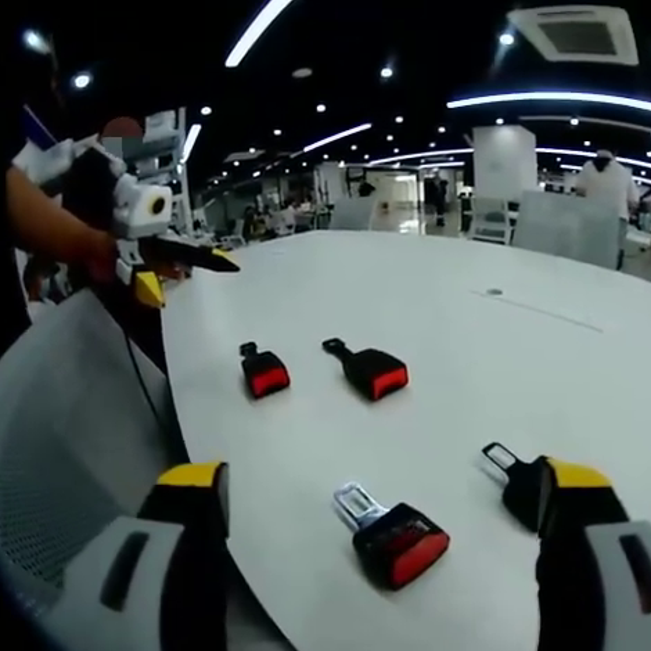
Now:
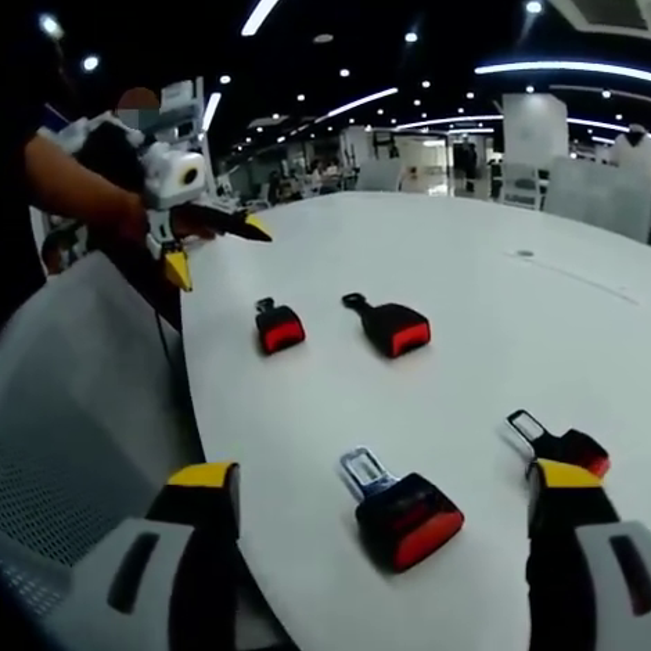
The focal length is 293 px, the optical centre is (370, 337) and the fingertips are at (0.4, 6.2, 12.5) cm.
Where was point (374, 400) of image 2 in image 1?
[360, 441]
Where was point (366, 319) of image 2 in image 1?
[347, 364]
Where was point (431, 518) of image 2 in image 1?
[420, 541]
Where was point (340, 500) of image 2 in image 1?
[337, 533]
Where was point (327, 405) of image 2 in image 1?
[316, 446]
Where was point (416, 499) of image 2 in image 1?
[405, 525]
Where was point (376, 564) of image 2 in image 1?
[373, 585]
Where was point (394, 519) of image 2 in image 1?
[387, 543]
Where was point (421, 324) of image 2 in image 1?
[399, 369]
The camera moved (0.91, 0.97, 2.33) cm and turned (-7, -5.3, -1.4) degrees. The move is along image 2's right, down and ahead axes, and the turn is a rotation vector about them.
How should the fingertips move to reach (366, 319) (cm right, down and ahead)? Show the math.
In image 1: (347, 364)
Lens distortion: small
Corrected for the turn = (347, 364) rotated by (7, 5.3, 1.4) degrees = (374, 328)
Disparity in y = 328 − 319 = 9 px, too small to triangulate
Estimated depth ≈ 32.3 cm
Right of the camera = (x − centre x) × depth ÷ focal length = (366 − 370) × 32.3 ÷ 293 = -0.4 cm
Down from the camera = (y − centre y) × depth ÷ focal length = (319 − 337) × 32.3 ÷ 293 = -2.0 cm
Offset = (right, down, depth) − fingertips = (-0.4, -2.0, 32.3) − (0.4, 6.2, 12.5) = (-0.8, -8.2, 19.8) cm
Would closing now pinch that exact spot? no
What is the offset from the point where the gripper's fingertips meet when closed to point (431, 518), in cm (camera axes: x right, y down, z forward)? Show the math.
In image 1: (420, 541)
Lens distortion: too large to triangulate
Estimated depth ≈ 13.3 cm
Right of the camera ≈ 3.3 cm
Down from the camera ≈ 9.7 cm
Offset = (right, down, depth) − fingertips = (3.3, 9.7, 13.3) − (0.4, 6.2, 12.5) = (2.9, 3.5, 0.8) cm
Would closing now pinch that exact spot? no
